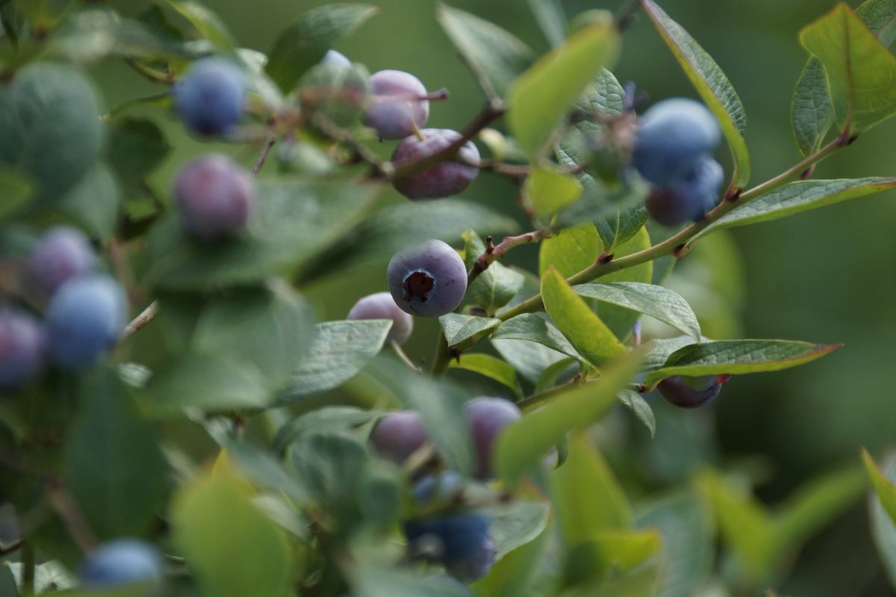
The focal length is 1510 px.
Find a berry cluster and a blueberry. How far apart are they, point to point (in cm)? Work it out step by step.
Berry cluster: at (445, 488), depth ≈ 23.1 cm
Blueberry: at (84, 320), depth ≈ 20.4 cm
Offset across the image ≈ 5.5 cm
Depth offset = 23.1 − 20.4 = 2.7 cm
Total distance = √(offset across the image² + depth offset²) = √(5.5² + 2.7²) = 6.1 cm
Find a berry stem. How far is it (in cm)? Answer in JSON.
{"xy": [684, 234], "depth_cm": 29.0}
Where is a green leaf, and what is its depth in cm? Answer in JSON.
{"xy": [263, 240], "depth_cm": 21.9}
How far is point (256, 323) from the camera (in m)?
0.220
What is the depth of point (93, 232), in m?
0.229
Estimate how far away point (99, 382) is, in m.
0.215
